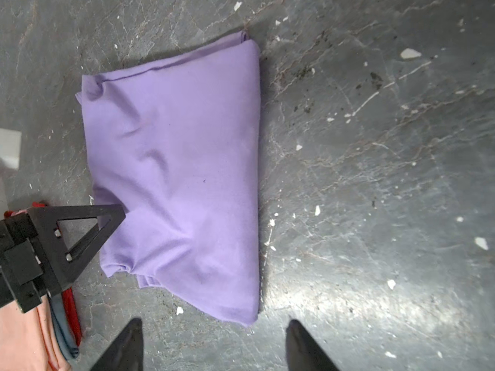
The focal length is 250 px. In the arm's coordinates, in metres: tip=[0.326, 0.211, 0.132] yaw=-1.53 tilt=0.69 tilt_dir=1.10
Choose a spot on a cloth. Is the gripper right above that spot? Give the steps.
Cloth: pixel (172, 114)
Going straight down, the gripper lands at: (304, 237)
Gap right in the image: about -0.115 m
Gap up in the image: about 0.092 m
Image right, in the arm's axes = (cos(yaw), sin(yaw)) = (cos(-1.53), sin(-1.53)) = (0.041, -0.999)
Image up, in the arm's axes = (-sin(yaw), cos(yaw)) = (0.999, 0.041)
Move = gap right * image right + gap up * image up = -0.115 * (0.041, -0.999) + 0.092 * (0.999, 0.041) = (0.087, 0.119) m
Goal = tip + move = (0.326, 0.211) + (0.087, 0.119) = (0.413, 0.330) m
Distance to move = sqrt(0.087^2 + 0.119^2) = 0.147 m
Lined up (within 0.02 m)? 0.147 >= 0.02, so no
